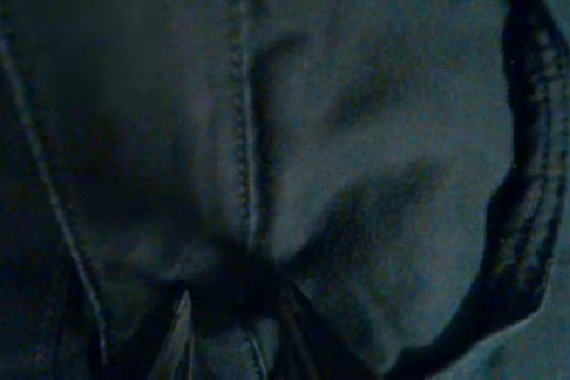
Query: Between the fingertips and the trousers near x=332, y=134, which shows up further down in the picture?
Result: the fingertips
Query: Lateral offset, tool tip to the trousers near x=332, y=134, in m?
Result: right by 0.026 m
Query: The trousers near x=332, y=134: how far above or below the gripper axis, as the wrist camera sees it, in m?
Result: up by 0.036 m
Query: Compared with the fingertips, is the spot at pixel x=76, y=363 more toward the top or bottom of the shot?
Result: bottom
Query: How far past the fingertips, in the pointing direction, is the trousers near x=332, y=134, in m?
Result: 0.025 m
